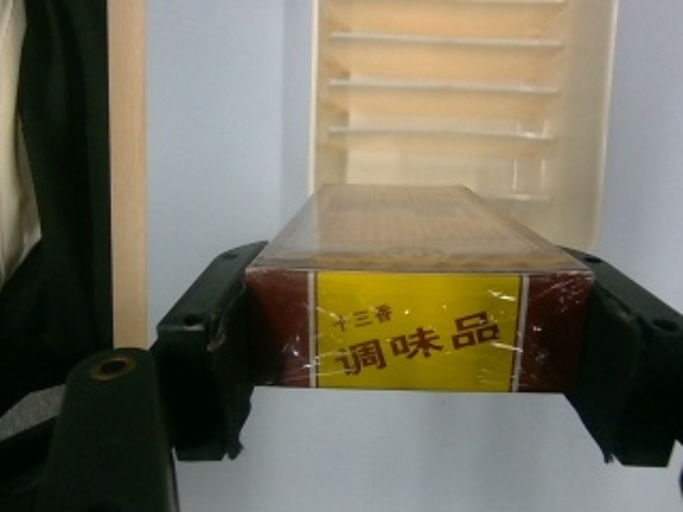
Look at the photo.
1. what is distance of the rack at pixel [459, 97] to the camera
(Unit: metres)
0.253 metres
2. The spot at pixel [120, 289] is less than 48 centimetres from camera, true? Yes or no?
yes
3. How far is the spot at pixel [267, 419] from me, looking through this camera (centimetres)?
33.8 centimetres
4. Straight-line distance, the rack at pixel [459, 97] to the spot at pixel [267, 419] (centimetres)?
25.2 centimetres
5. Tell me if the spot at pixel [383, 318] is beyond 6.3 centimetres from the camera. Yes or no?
yes
